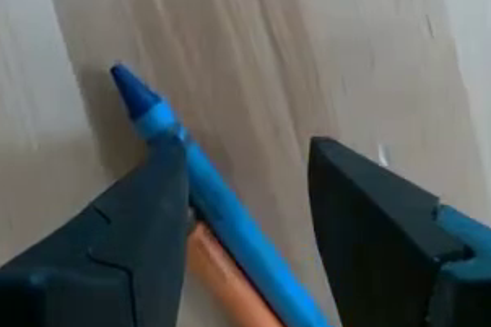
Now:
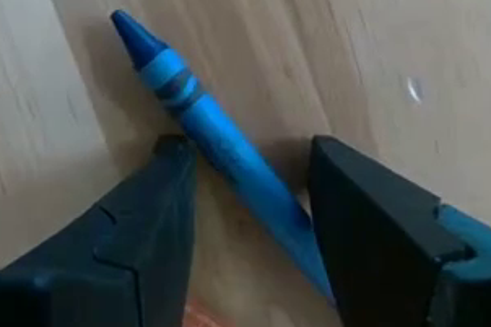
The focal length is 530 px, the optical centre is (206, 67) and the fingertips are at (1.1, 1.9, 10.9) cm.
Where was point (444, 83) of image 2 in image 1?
[410, 151]
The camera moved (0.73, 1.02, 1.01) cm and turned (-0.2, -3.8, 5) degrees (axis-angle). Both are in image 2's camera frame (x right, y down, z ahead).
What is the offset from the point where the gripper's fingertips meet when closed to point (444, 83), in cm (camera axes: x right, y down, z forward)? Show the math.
Match in image 1: (410, 151)
Lens distortion: small
Corrected for the turn = (410, 151) rotated by (0.2, 3.8, -5) degrees = (458, 131)
Shift in y = 131 - 83 = 48 px
Pixels from centre = 131 - 67 = 64 px
Depth = (focal length * move down - pixels from centre * move ahead) / shift = (530 * 1.02 - 64 * 1.01) / 48 = (540.6 - 64.64) / 48 = 475.96 / 48 = 9.9 cm
Right of the camera = (x - centre x) * depth / focal length = (444 - 206) * 9.9 / 530 = 4.4 cm
Down from the camera = (y - centre y) * depth / focal length = (83 - 67) * 9.9 / 530 = 0.3 cm
Offset = (right, down, depth) - fingertips = (4.4, 0.3, 9.9) - (1.1, 1.9, 10.9) = (3.3, -1.6, -1.0) cm
Would closing now pinch that exact spot? no
